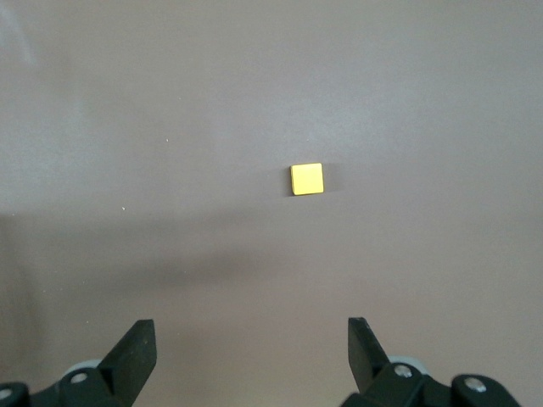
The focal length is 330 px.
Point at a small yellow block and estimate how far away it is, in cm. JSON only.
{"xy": [306, 175], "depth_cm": 58.9}
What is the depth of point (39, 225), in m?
0.618
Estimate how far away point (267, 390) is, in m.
0.661
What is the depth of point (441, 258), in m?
0.624
